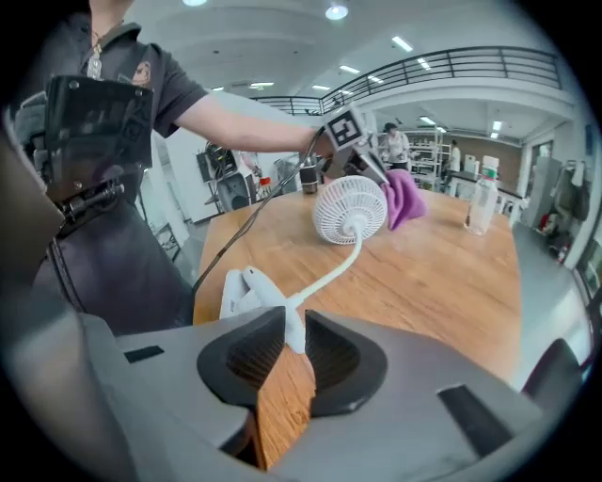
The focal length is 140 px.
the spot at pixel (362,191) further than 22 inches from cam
no
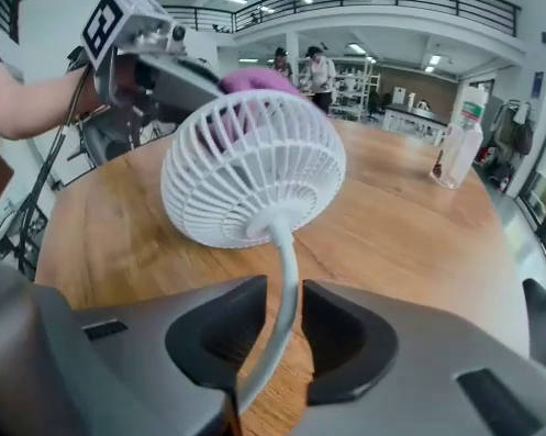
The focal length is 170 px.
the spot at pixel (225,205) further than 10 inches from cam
no
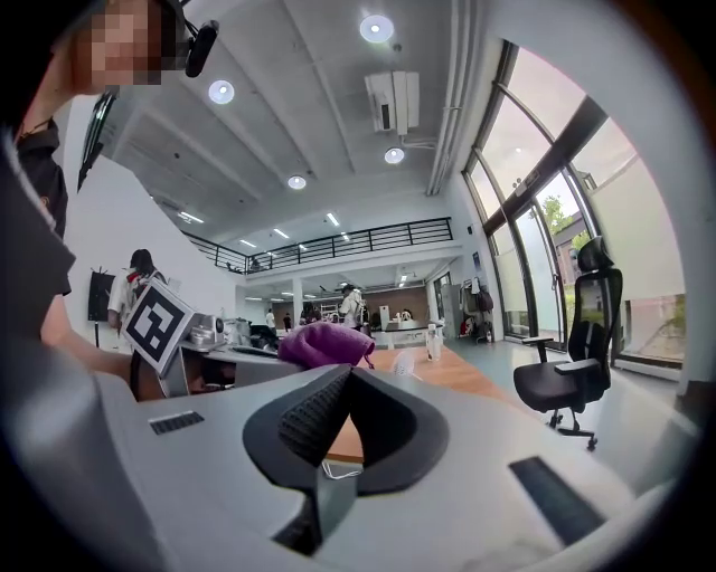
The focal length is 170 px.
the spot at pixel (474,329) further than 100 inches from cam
yes
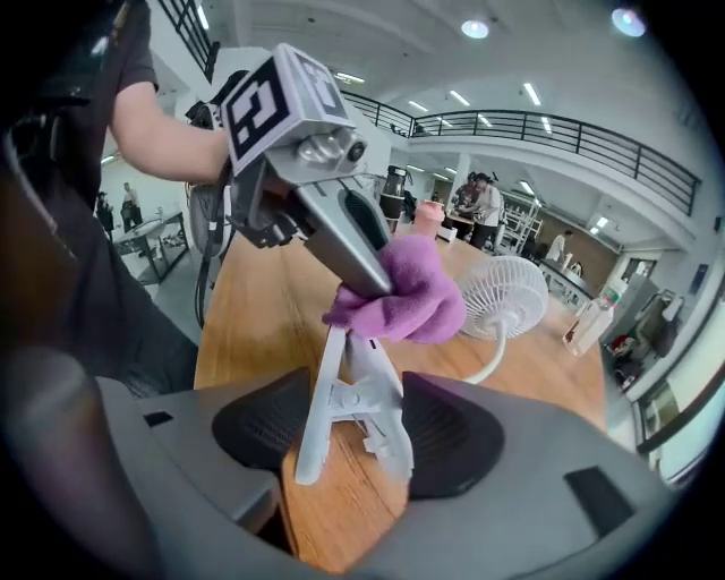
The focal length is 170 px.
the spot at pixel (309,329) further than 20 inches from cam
no
